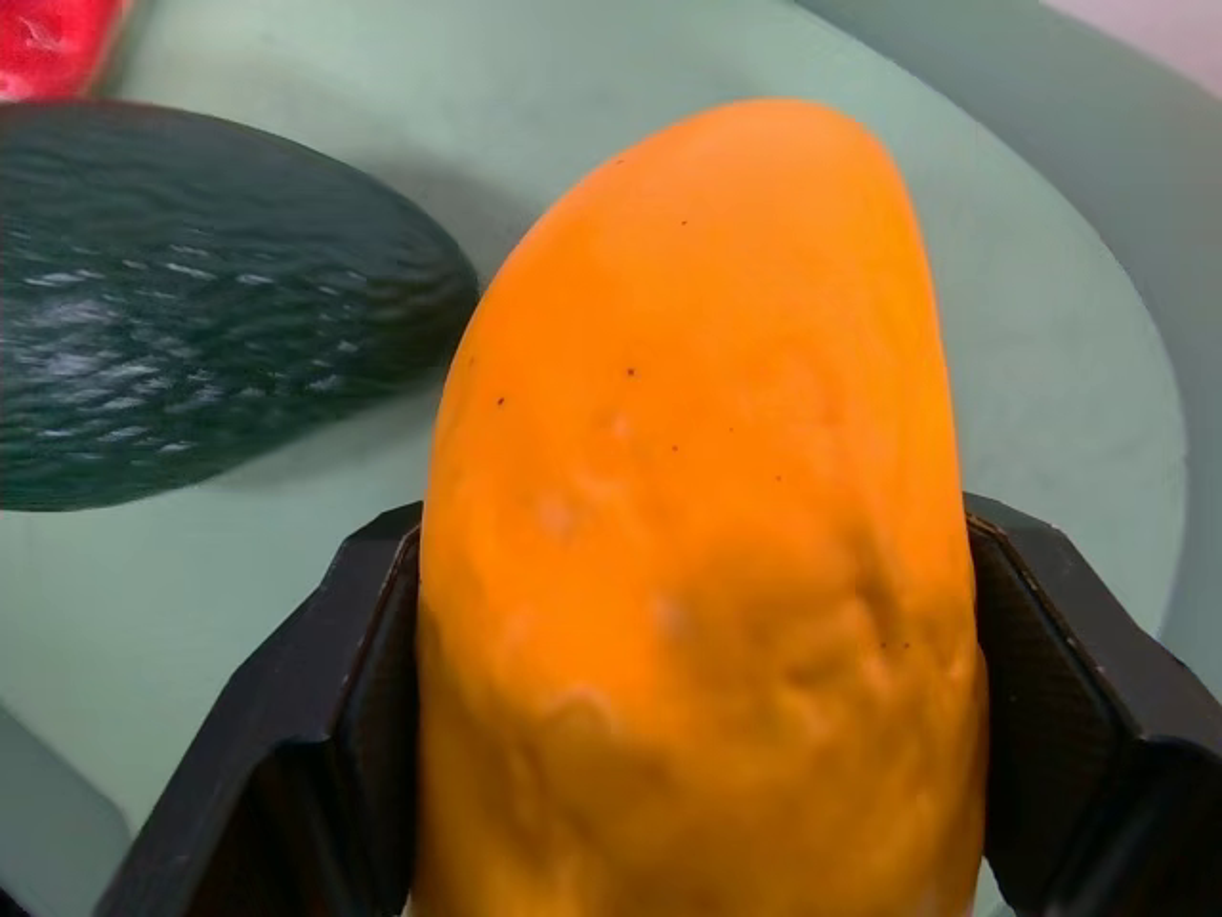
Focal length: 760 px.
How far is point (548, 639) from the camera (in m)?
0.06
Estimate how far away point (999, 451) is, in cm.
11.4
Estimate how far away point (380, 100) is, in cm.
13.6
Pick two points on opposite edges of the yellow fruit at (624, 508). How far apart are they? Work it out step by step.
Actual size: about 4.9 cm
Edges: (426, 508), (963, 508)
Apparent size = 963 - 426 = 537 px
